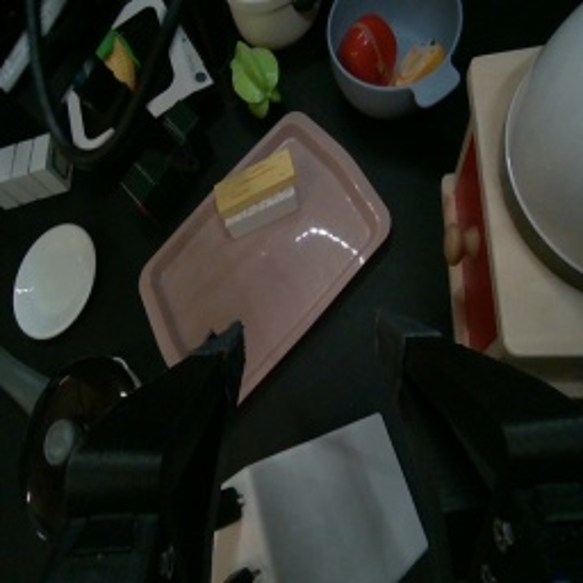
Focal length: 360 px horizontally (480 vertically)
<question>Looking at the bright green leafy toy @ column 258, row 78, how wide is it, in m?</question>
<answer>0.048 m.</answer>
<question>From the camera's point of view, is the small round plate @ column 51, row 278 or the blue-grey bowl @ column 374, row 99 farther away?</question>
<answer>The small round plate.</answer>
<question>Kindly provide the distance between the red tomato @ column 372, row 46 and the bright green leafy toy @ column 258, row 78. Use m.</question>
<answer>0.112 m.</answer>
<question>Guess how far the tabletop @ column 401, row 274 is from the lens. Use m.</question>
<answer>0.307 m.</answer>
